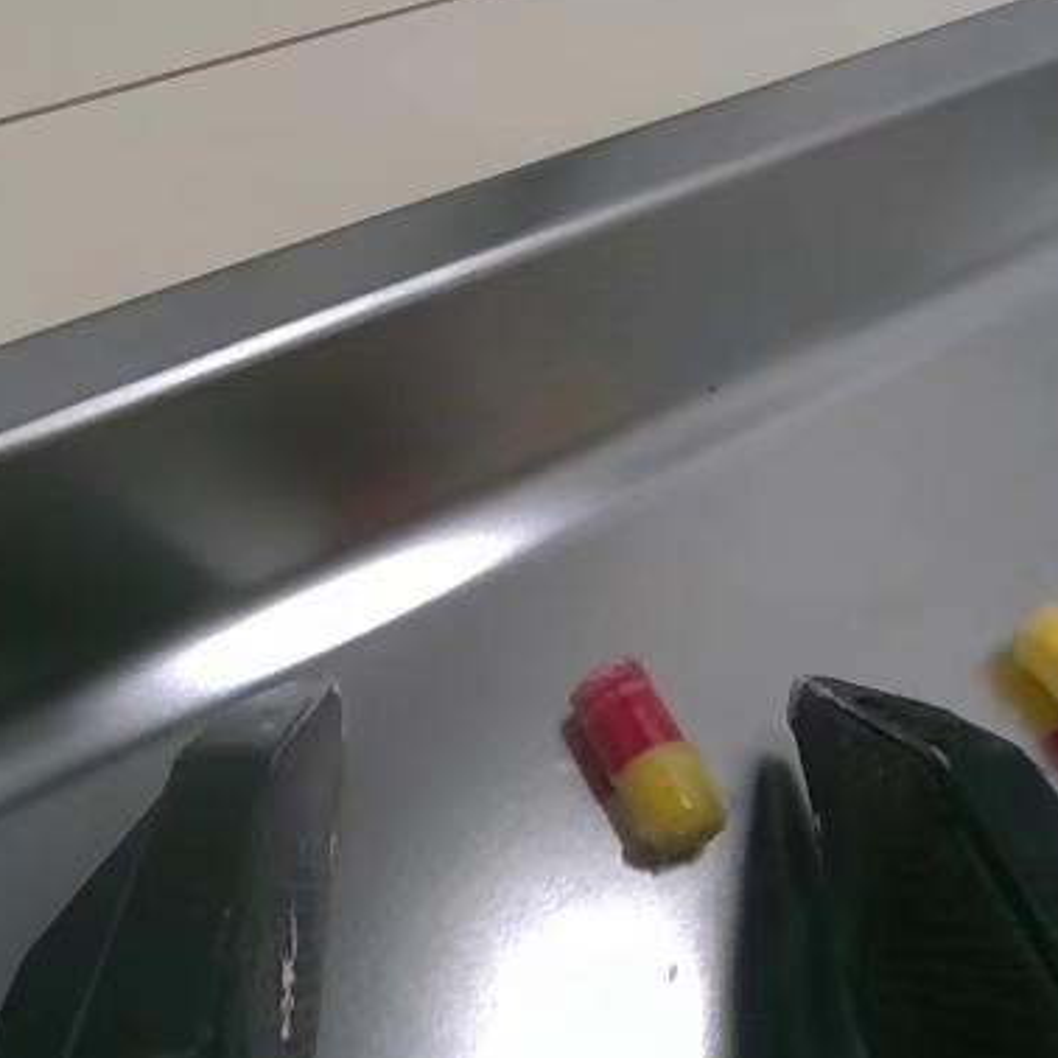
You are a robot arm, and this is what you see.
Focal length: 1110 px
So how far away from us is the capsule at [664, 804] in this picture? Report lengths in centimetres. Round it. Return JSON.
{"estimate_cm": 10}
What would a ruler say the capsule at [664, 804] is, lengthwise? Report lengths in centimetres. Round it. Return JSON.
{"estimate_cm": 2}
